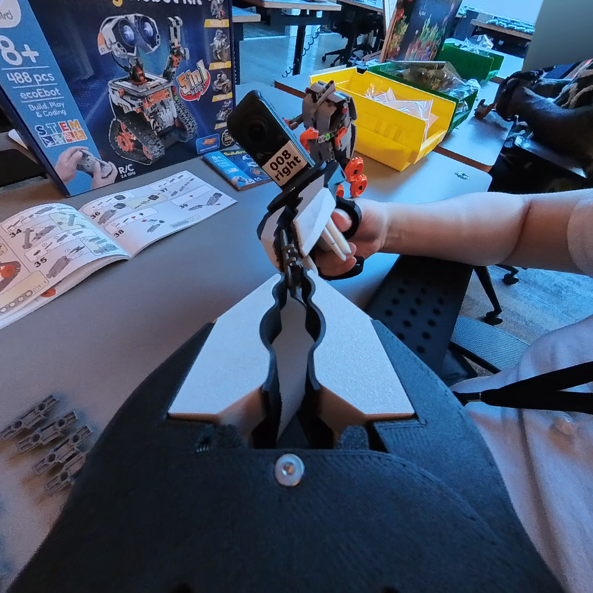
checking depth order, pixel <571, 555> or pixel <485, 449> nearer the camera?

pixel <485, 449>

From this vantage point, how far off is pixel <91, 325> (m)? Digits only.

0.255

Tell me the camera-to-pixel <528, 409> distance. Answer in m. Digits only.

0.225

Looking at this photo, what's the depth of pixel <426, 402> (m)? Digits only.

0.067

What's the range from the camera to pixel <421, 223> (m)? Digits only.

0.300

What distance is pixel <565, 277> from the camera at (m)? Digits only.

1.565

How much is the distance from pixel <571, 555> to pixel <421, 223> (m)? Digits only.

0.289

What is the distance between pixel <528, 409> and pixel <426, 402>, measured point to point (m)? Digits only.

0.248

